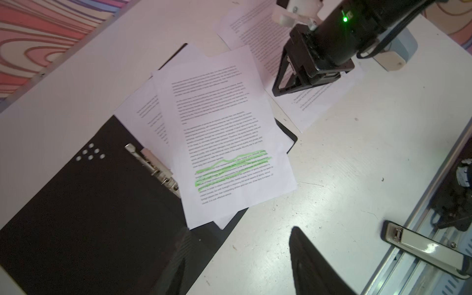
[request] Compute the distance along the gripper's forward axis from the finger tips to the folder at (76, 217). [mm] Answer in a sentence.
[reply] The remaining forward travel before the fingers are even with the folder at (76, 217) is 151 millimetres.
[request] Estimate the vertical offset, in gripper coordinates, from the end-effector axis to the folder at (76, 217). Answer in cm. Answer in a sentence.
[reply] The TCP, moving up or down in the end effector's frame to center on the folder at (76, 217), needs to go 15.0 centimetres down.
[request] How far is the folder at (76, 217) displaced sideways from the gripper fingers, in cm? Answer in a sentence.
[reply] The off-center distance of the folder at (76, 217) from the gripper centerline is 28.3 centimetres to the left.
